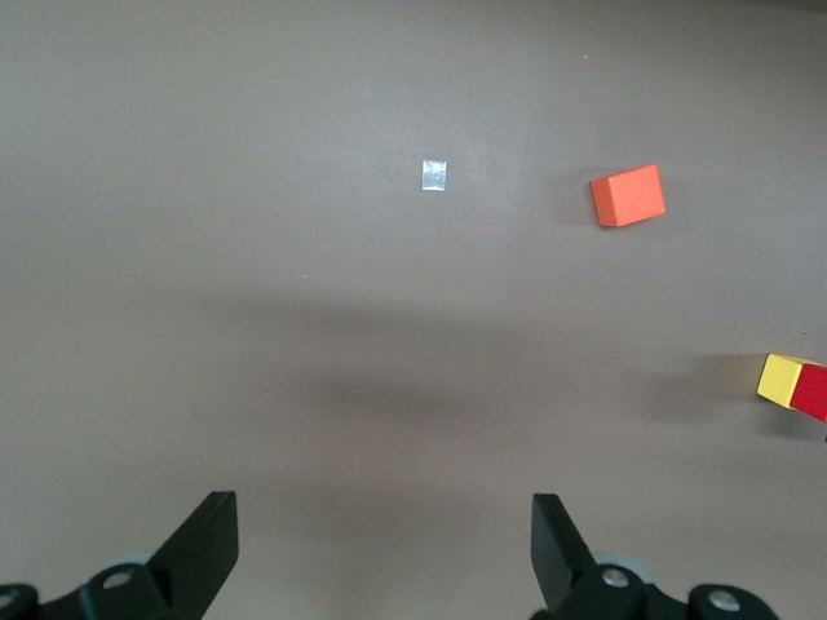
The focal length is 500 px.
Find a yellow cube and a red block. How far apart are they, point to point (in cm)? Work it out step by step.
Yellow cube: at (779, 377), depth ≈ 54.9 cm
Red block: at (808, 399), depth ≈ 50.8 cm
Difference in the image plane ≈ 1.7 cm
Depth difference = 54.9 − 50.8 = 4.1 cm
Distance = √(difference in the image plane² + depth difference²) = √(1.7² + 4.1²) = 4.4 cm
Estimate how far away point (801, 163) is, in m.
0.530
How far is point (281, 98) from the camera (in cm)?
49.9
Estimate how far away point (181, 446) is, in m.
0.565
